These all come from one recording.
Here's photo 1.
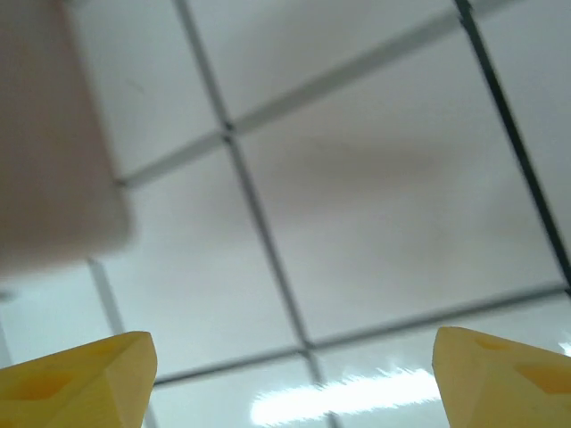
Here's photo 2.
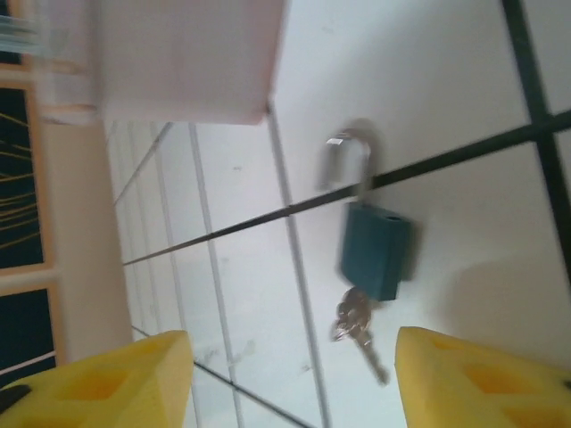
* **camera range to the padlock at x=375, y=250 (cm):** 10.5
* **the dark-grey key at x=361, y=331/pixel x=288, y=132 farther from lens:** pixel x=288, y=132
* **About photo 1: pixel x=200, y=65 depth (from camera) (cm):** 15.9
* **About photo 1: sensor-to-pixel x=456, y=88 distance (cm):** 12.5
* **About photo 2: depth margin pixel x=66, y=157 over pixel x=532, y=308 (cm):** 54.6
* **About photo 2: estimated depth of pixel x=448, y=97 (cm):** 9.0
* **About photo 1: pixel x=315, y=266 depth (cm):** 14.8
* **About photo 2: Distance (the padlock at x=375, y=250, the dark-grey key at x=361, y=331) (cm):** 3.6
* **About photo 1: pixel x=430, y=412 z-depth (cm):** 13.7
